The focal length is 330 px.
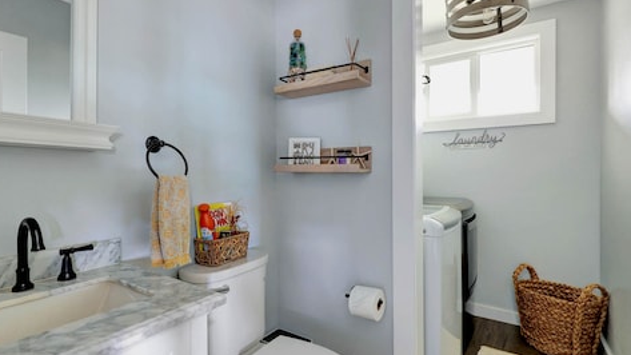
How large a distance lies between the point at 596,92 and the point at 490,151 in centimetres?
74

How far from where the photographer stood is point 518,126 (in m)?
2.82

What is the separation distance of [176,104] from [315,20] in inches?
35.9

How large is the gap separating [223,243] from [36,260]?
2.06 ft

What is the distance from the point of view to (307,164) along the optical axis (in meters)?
1.72

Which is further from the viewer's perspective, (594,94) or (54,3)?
(594,94)

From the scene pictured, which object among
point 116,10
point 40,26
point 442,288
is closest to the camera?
point 40,26

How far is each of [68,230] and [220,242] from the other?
537 mm

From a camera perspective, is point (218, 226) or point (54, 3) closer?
point (54, 3)

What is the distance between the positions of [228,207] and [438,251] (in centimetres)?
102

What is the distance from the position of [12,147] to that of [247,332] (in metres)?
1.08

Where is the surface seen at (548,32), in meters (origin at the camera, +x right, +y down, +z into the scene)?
(1.73, -1.08, 2.76)

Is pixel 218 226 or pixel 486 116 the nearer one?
pixel 218 226

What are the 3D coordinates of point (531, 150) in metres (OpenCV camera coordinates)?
(1.65, -0.20, 2.78)

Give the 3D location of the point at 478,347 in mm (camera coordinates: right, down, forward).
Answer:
(1156, 1239, 2462)

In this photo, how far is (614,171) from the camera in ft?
7.15

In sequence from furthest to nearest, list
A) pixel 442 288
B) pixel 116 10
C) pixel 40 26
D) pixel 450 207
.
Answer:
pixel 450 207 → pixel 442 288 → pixel 116 10 → pixel 40 26

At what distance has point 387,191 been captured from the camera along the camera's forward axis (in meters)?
1.59

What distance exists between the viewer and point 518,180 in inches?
111

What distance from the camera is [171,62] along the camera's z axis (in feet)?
4.48

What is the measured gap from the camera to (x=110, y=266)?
3.58ft

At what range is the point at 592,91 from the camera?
261cm

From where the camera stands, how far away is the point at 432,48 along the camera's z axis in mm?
3172
